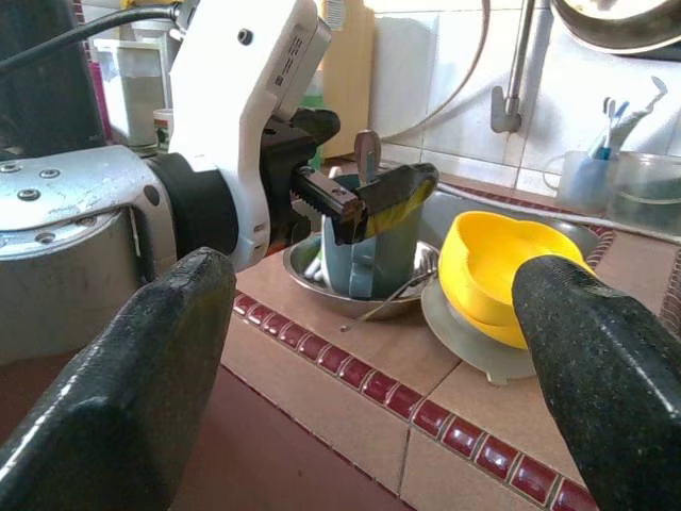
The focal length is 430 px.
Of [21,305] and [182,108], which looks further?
[182,108]

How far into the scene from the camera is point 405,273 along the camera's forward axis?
0.33 m

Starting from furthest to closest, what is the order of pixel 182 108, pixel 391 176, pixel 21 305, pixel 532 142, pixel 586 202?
pixel 532 142 → pixel 586 202 → pixel 391 176 → pixel 182 108 → pixel 21 305

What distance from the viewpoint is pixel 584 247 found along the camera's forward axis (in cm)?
56.8

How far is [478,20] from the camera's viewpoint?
69.8 centimetres

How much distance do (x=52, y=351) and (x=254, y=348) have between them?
0.738ft

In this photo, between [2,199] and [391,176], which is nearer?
[2,199]

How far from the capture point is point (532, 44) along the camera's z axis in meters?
0.65

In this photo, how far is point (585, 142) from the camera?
64.7cm

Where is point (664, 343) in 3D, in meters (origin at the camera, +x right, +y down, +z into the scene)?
(0.047, 0.013, 0.061)

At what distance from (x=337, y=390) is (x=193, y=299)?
0.753ft

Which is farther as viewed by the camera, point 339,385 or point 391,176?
point 339,385

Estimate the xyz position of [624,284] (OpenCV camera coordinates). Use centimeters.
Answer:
(27.8, 3.3, 41.5)

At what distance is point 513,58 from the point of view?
0.68m

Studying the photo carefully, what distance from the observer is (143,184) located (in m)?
0.13

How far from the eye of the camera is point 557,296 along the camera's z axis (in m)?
0.08

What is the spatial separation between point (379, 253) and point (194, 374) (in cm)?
23.6

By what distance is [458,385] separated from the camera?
27.1 cm

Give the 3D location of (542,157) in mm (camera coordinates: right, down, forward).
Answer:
(330, -152, 692)

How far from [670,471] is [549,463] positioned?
7.73 inches

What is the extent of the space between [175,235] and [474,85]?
0.71m

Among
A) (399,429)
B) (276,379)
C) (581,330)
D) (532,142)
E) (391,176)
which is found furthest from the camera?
(532,142)

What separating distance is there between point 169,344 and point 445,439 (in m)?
0.21
